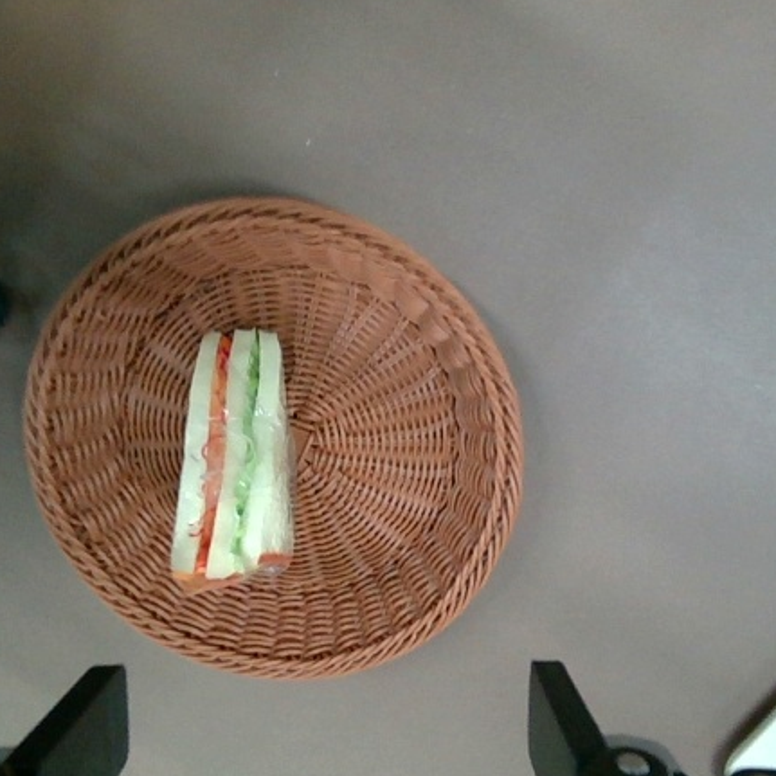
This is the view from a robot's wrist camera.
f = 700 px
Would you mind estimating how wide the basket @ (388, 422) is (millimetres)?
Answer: 289
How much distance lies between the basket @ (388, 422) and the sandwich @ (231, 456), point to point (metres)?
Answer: 0.102
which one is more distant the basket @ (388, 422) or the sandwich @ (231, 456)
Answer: basket
